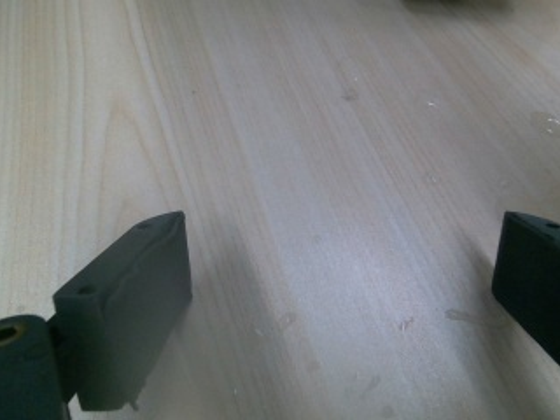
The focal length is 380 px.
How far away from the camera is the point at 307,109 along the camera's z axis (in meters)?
0.13

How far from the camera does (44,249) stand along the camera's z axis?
11.3 centimetres

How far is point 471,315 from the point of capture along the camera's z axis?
0.10 meters

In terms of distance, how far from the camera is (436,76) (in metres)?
0.14

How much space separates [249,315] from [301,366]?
18 millimetres

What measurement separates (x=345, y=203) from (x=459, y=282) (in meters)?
0.04

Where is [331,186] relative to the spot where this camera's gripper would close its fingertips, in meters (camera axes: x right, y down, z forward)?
(-0.001, -0.014, 0.005)

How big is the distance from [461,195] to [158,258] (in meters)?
0.09

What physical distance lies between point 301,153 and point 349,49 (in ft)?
0.17

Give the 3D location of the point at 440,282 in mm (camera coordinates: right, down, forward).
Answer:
(43, 20, 100)

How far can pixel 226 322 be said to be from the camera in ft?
0.32

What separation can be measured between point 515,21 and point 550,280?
0.421ft

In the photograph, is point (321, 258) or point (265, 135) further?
point (265, 135)

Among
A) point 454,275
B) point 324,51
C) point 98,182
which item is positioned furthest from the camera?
point 324,51

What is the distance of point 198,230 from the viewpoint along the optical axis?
0.369ft

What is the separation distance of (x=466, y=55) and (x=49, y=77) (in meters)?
0.16

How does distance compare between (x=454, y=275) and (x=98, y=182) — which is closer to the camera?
(x=454, y=275)

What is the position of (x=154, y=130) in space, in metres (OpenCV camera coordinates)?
(-0.042, -0.027, 0.132)

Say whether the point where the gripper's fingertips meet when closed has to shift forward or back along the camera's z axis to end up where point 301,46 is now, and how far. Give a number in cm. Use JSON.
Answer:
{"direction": "forward", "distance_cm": 3.7}

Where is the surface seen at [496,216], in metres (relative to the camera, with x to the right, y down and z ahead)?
(0.064, 0.002, 0.108)

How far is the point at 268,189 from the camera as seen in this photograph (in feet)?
0.39

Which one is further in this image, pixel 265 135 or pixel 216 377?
pixel 265 135

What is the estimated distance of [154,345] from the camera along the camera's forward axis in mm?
75

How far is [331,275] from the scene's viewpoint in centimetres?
10.3

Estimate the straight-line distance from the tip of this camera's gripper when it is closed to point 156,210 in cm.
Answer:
5.4

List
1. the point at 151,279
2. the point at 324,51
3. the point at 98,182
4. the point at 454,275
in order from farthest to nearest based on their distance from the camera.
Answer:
the point at 324,51
the point at 98,182
the point at 454,275
the point at 151,279

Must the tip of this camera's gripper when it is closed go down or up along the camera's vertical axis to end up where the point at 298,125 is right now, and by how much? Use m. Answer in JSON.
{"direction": "up", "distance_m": 0.035}
